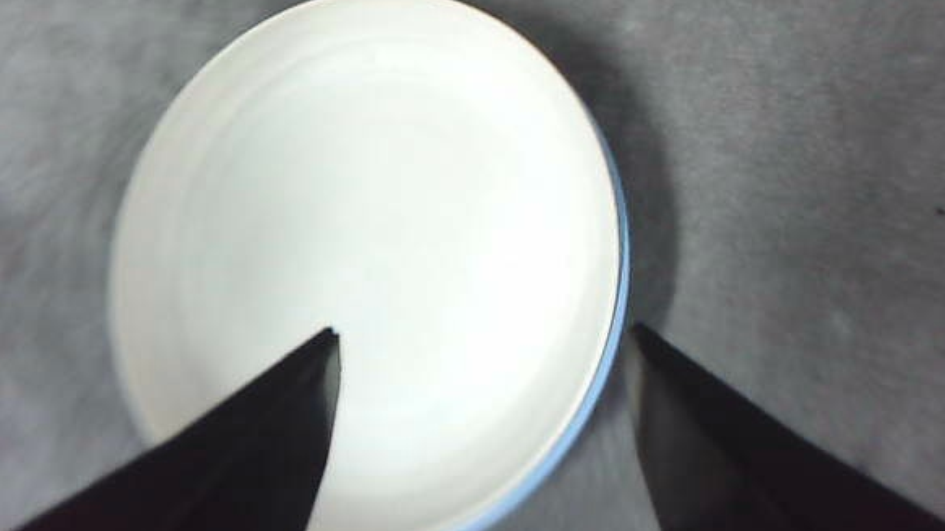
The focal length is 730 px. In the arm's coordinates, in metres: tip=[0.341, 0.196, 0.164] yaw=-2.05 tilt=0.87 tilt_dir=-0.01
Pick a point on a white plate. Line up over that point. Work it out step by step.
White plate: at (380, 169)
Going straight down, the gripper lands at: (676, 406)
Error right in the image ≈ -0.106 m
Error up in the image ≈ 0.093 m
Image right, in the arm's axes = (cos(yaw), sin(yaw)) = (cos(-2.05), sin(-2.05)) = (-0.461, -0.887)
Image up, in the arm's axes = (-sin(yaw), cos(yaw)) = (0.887, -0.461)
Move = error right * image right + error up * image up = -0.106 * (-0.461, -0.887) + 0.093 * (0.887, -0.461) = (0.131, 0.051) m
New position = tip + move = (0.341, 0.196) + (0.131, 0.051) = (0.472, 0.247) m
Length of the move = sqrt(0.131^2 + 0.051^2) = 0.141 m
Lined up already (within 0.02 m)? 0.141 >= 0.02, so no
